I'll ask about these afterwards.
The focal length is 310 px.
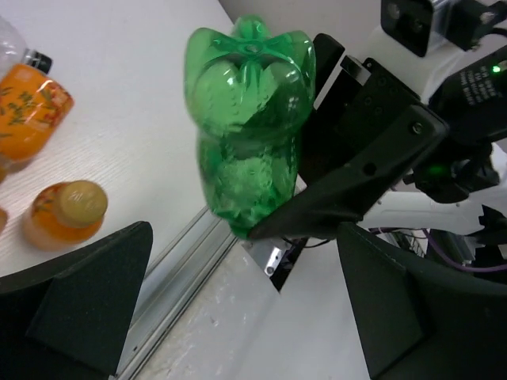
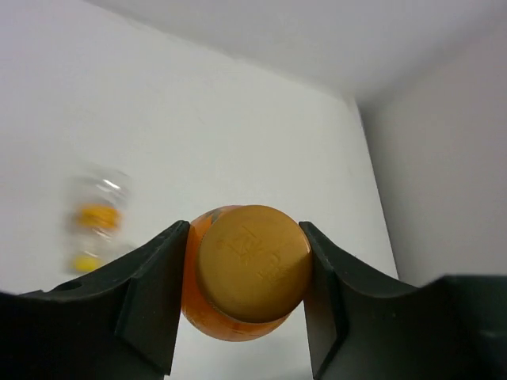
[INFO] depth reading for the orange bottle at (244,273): 10 centimetres
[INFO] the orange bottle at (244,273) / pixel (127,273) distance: 4 centimetres
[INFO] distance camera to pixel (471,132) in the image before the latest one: 23 centimetres
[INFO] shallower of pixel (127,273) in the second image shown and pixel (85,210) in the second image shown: pixel (127,273) in the second image shown
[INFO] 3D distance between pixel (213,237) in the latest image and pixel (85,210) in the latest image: 39 centimetres
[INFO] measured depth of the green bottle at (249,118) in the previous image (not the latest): 13 centimetres
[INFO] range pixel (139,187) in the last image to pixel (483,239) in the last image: 77 centimetres
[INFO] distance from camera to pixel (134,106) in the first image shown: 45 centimetres
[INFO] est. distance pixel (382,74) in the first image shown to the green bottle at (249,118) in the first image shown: 12 centimetres
